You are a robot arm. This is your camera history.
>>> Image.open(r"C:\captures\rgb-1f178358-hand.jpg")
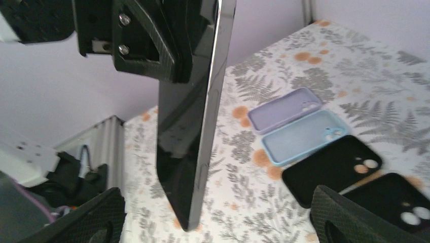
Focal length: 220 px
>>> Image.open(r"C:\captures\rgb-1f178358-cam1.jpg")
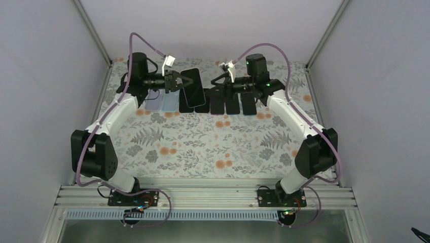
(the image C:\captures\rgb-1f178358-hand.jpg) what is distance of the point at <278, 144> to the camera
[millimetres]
Estimated at 440mm.
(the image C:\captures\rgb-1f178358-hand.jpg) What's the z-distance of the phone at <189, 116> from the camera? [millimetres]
Roughly 116mm.
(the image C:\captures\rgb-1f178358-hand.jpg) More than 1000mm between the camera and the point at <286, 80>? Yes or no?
No
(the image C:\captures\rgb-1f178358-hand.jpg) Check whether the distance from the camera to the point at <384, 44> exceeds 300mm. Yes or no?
Yes
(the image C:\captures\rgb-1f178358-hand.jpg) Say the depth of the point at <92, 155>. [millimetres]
That's 639mm.
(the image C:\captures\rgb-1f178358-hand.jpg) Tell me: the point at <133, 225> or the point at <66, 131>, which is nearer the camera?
The point at <133, 225> is nearer the lens.
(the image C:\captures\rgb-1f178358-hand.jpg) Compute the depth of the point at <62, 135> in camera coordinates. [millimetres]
The point at <62, 135> sits about 738mm away.
